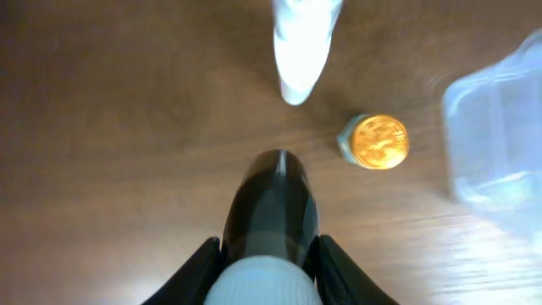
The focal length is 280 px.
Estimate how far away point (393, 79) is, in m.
0.241
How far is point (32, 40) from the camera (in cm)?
26.4
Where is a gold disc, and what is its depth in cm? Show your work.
Pixel: (378, 139)
Endpoints: (351, 142), (408, 142)
Span in the image = 408 - 351 = 57 px
Actual span: about 4.0 cm
Depth = focal length * actual span / span in the image = 280 * 4.0 / 57 = 19.6 cm
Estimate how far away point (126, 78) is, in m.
0.258
